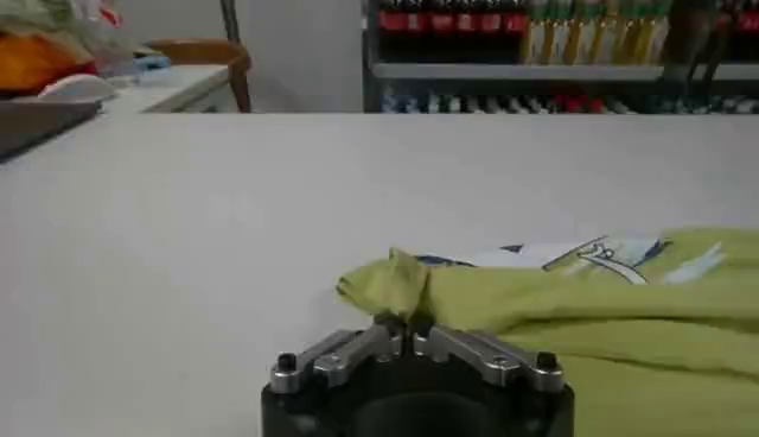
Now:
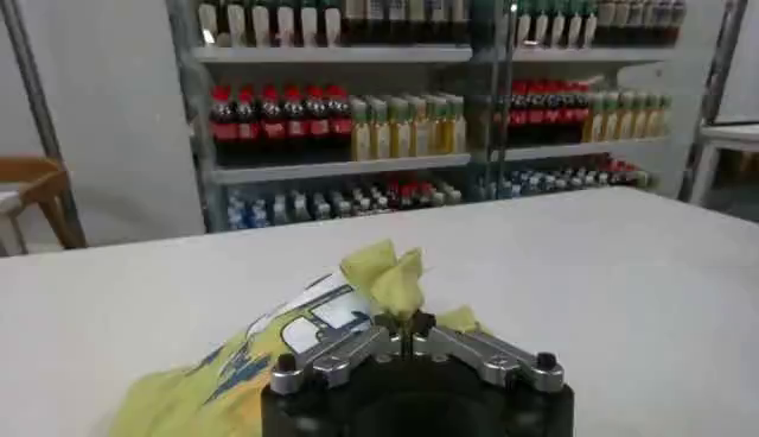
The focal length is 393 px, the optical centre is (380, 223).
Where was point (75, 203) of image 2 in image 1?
[248, 88]
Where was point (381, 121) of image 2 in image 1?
[561, 19]
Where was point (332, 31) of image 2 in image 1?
out of view
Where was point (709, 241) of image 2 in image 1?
out of view
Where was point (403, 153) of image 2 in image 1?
[581, 60]
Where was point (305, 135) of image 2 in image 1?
[474, 32]
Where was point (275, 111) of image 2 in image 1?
[446, 1]
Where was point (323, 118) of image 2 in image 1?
[495, 12]
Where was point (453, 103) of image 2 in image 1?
[658, 1]
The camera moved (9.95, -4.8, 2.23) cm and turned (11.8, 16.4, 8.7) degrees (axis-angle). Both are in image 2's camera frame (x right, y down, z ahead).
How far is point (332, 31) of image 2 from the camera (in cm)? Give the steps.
In image 1: out of view, so can't triangulate
Depth by eye ≈ 121.9 cm
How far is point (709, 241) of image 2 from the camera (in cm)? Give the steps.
In image 1: out of view, so can't triangulate
Depth by eye ≈ 52.6 cm
